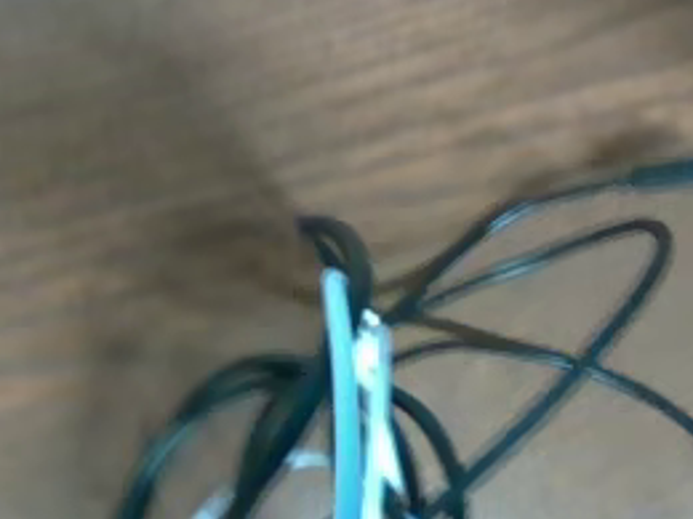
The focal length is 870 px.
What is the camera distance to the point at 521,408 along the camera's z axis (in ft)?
1.046

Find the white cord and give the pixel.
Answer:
(342, 392)

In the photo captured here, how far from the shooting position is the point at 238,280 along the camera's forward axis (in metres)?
0.319

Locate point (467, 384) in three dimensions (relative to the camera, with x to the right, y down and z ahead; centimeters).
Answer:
(4.5, 4.6, 31.9)

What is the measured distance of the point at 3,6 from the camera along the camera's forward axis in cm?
33.5

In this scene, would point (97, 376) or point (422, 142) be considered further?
point (422, 142)

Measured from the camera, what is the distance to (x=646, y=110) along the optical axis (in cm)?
35.4

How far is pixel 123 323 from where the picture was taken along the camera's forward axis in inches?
12.23

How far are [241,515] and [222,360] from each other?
55 mm

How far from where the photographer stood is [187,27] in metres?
0.341

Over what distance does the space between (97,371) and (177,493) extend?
5.2cm

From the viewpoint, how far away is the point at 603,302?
1.091ft

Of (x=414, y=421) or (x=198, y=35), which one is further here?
(x=198, y=35)

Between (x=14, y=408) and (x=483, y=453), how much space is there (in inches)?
6.60

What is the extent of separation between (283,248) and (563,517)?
14.2cm

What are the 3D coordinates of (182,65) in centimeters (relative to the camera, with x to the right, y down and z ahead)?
(-6.3, -7.5, 33.7)

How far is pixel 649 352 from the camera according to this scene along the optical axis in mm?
329
